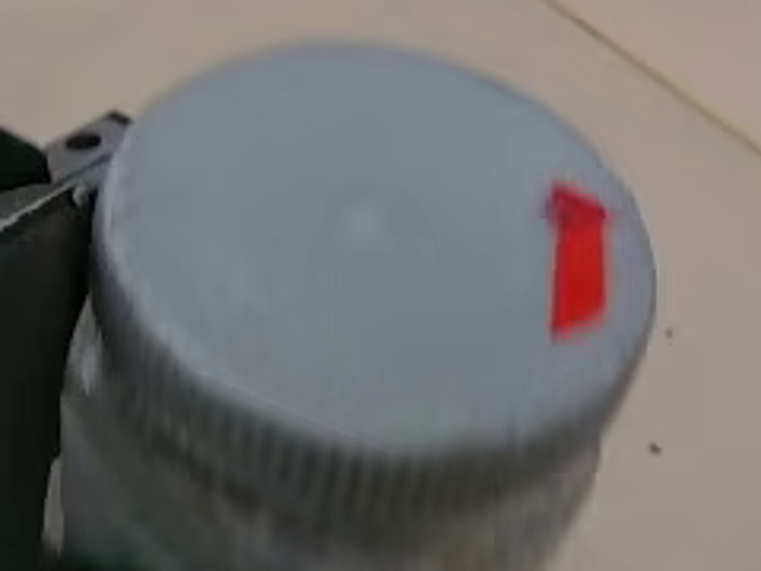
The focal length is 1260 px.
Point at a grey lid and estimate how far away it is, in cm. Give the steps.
Location: (366, 258)
Edge pixels: (99, 260), (653, 302)
Apparent size = sqrt((653 - 99)^2 + (302 - 260)^2) = 556 px
True size ≈ 4.4 cm
Distance = focal length * true size / apparent size = 1260 * 4.4 / 556 = 10.0 cm
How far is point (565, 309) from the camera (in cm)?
9.9
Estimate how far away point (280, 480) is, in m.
0.090
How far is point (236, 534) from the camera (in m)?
0.096
